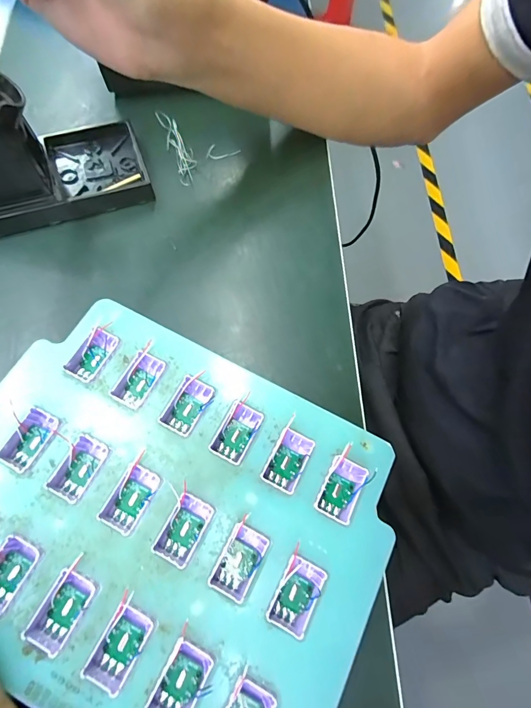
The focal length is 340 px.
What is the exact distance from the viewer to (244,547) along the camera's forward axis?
6.84 inches

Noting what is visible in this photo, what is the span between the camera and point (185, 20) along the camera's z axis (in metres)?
0.189

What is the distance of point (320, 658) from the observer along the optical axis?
152mm

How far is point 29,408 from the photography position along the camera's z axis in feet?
0.611

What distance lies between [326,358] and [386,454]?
0.252 ft

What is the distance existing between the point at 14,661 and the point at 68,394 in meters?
0.123

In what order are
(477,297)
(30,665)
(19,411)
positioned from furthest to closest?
(477,297), (19,411), (30,665)

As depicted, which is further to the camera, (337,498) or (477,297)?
(477,297)

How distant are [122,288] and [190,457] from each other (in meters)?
0.143

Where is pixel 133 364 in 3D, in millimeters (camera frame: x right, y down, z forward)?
(-77, 8, 199)

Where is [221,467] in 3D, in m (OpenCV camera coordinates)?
(-0.024, 0.062, 0.181)

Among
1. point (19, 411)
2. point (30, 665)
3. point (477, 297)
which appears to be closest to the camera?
point (30, 665)

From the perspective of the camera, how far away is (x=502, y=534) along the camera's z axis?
0.317 meters

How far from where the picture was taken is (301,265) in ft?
0.888

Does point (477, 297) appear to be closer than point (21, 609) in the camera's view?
No

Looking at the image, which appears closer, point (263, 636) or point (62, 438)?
point (263, 636)

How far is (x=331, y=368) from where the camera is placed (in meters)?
0.235

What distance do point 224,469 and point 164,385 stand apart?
59 millimetres

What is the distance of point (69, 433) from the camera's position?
0.182 m

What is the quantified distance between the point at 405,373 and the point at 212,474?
309 millimetres

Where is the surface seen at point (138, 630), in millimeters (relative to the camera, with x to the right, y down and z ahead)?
(-61, 134, 158)

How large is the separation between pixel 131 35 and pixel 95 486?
0.768 feet

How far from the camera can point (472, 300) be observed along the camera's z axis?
390 millimetres
